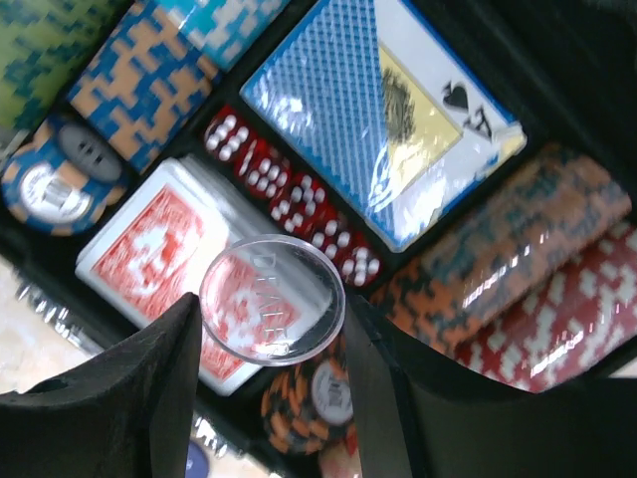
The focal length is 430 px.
Along the camera's viewing axis, the spot at pixel (x=121, y=54) is 0.142 m out.
The spot at pixel (x=204, y=174) has a depth from the camera of 0.172 m.
Measured in 3D, the distance from the spot at pixel (x=339, y=299) to the spot at pixel (x=36, y=378) is 0.199 m.
Along the camera's viewing axis, the spot at pixel (x=36, y=378) is 0.230 m out.
Comparing the spot at pixel (x=421, y=119) with the spot at pixel (x=339, y=299), the nearer to the camera is the spot at pixel (x=339, y=299).
The depth of the spot at pixel (x=597, y=312) minus the depth of the spot at pixel (x=190, y=306) comes out to 0.046 m.
